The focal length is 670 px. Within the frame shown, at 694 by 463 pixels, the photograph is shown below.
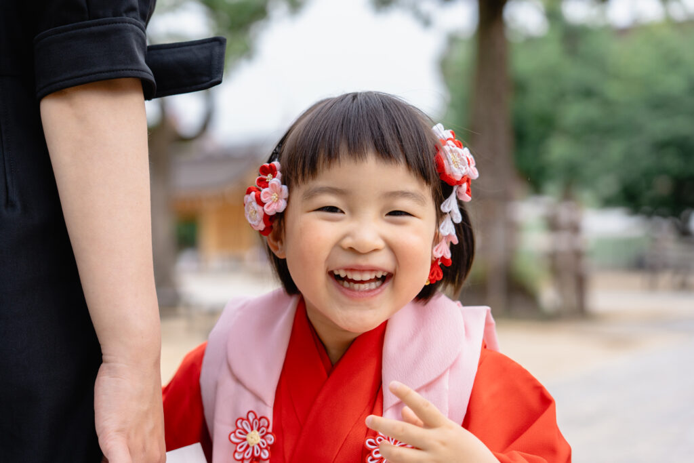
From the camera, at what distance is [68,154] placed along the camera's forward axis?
1.03 meters

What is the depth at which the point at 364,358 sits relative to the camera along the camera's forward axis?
1.44m

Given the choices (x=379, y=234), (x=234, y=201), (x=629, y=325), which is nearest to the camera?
(x=379, y=234)

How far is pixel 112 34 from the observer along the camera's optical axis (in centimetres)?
104

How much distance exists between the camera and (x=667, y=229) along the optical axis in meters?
17.1

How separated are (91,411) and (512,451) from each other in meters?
0.76

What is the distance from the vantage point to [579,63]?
54.3 ft

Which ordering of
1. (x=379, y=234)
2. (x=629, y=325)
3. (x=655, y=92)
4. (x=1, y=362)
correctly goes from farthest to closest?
(x=655, y=92) > (x=629, y=325) > (x=379, y=234) > (x=1, y=362)

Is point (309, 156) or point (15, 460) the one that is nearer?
point (15, 460)

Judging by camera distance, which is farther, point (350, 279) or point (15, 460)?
point (350, 279)

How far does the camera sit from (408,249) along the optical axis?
1.29 metres

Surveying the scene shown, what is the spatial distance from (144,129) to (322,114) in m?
0.44

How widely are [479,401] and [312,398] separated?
1.18ft

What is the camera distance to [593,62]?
54.1 feet

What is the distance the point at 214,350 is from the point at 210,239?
2020 centimetres

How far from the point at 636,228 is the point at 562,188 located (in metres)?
5.09

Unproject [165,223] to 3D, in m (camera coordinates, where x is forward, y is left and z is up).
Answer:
(11.02, 3.01, 0.13)

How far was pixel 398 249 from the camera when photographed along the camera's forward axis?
1.28 metres

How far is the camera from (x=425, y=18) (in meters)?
9.05

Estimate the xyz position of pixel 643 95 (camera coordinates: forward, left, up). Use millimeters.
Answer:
(15352, -6823, 3119)

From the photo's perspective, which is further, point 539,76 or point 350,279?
point 539,76

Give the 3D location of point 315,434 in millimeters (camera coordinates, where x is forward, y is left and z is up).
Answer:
(1375, 65, -419)

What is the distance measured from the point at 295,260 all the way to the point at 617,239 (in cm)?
2250
